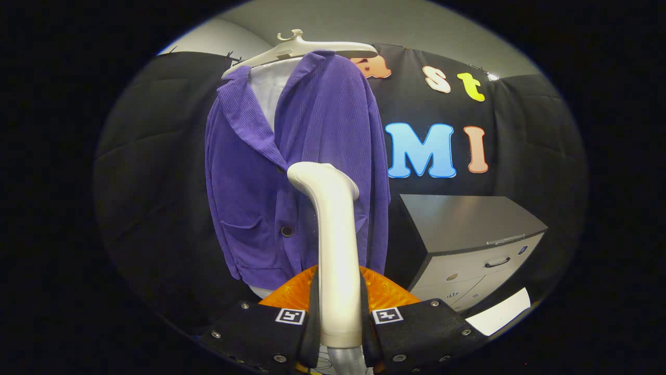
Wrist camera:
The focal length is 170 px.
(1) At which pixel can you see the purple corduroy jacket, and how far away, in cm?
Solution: x=330, y=125, 24.6 centimetres
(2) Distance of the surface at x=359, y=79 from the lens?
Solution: approximately 22.7 centimetres
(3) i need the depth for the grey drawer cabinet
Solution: approximately 25.6 centimetres
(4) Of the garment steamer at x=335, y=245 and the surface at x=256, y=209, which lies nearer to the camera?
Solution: the garment steamer at x=335, y=245
